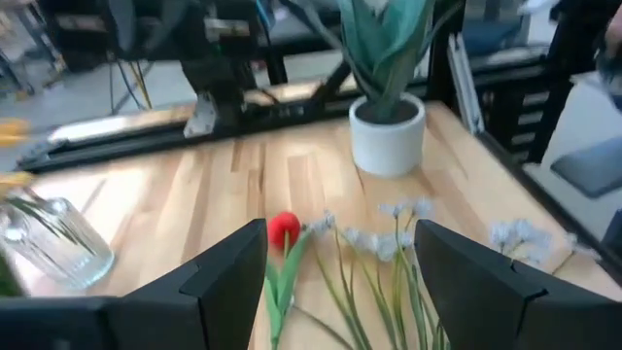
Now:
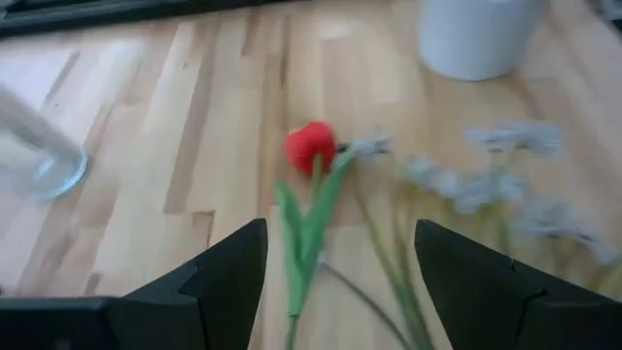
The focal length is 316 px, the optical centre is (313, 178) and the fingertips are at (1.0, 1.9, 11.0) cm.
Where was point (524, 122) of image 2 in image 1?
[424, 200]
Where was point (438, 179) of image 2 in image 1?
[367, 241]
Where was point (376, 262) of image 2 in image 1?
[331, 302]
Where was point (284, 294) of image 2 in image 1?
[267, 326]
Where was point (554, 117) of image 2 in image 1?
[442, 195]
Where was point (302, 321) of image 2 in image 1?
[281, 345]
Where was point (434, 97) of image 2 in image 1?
[366, 189]
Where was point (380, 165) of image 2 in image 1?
[330, 238]
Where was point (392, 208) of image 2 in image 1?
[341, 265]
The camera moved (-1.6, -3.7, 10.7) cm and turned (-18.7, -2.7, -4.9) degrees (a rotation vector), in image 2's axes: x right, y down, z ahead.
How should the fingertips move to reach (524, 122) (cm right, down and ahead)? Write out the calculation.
In image 1: (424, 200)
Lens distortion: small
With the camera's turn undone = (424, 200) rotated by (18.7, 2.7, 4.9) degrees = (446, 105)
Parallax in x = 446 − 524 = -78 px
Pixels from centre = 446 − 313 = 133 px
Depth = (focal length × move right − pixels from centre × move ahead) ÷ parallax = (316 × (-1.6) − 133 × 10.7) ÷ (-78) = (-505.6 − 1423.1) ÷ (-78) = -1928.7 ÷ (-78) = 24.7 cm
Right of the camera ≈ 16.7 cm
Down from the camera ≈ -4.4 cm
Offset = (right, down, depth) − fingertips = (16.7, -4.4, 24.7) − (1.0, 1.9, 11.0) = (15.7, -6.3, 13.7) cm
If I closed now, would that point be between the fingertips? no
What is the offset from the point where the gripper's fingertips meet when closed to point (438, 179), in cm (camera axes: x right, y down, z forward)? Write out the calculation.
In image 1: (367, 241)
Lens distortion: small
With the camera's turn undone = (367, 241) rotated by (18.7, 2.7, 4.9) degrees = (381, 142)
Parallax in x = 381 − 438 = -57 px
Pixels from centre = 381 − 313 = 68 px
Depth = (focal length × move right − pixels from centre × move ahead) ÷ parallax = (316 × (-1.6) − 68 × 10.7) ÷ (-57) = (-505.6 − 727.6) ÷ (-57) = -1233.2 ÷ (-57) = 21.6 cm
Right of the camera = (x − centre x) × depth ÷ focal length = (438 − 313) × 21.6 ÷ 316 = 8.5 cm
Down from the camera = (y − centre y) × depth ÷ focal length = (179 − 178) × 21.6 ÷ 316 = 0.1 cm
Offset = (right, down, depth) − fingertips = (8.5, 0.1, 21.6) − (1.0, 1.9, 11.0) = (7.5, -1.8, 10.6) cm
If I closed now, would that point be between the fingertips? no
